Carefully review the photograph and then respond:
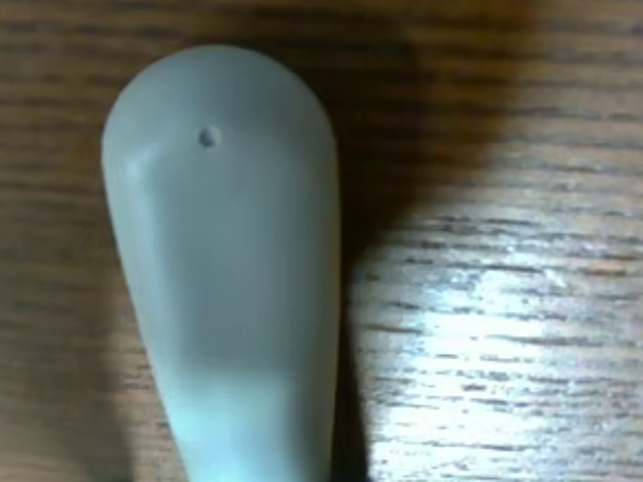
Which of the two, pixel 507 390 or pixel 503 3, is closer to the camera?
pixel 503 3

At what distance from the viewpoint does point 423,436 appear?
91mm

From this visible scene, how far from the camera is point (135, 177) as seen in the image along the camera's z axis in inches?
2.52

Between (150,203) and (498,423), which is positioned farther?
(498,423)

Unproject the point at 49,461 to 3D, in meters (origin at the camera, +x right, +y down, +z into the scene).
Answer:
(-0.036, 0.030, 0.091)

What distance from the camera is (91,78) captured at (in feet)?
0.219

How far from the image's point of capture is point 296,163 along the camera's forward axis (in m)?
0.065

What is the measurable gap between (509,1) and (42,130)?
0.046m

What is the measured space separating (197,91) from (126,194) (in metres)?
0.012

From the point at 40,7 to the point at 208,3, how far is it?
16 millimetres

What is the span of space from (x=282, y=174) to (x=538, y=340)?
0.126 feet

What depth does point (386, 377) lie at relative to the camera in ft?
0.283

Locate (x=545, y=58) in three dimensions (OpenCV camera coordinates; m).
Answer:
(0.020, -0.017, 0.069)

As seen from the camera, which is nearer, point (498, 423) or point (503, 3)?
point (503, 3)

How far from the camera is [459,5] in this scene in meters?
0.066

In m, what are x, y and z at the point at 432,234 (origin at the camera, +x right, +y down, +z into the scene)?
(0.011, -0.001, 0.077)

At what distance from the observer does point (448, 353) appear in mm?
85

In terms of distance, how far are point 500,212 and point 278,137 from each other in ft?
0.086

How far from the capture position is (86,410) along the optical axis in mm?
87

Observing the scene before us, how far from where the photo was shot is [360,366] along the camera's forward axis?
0.085m
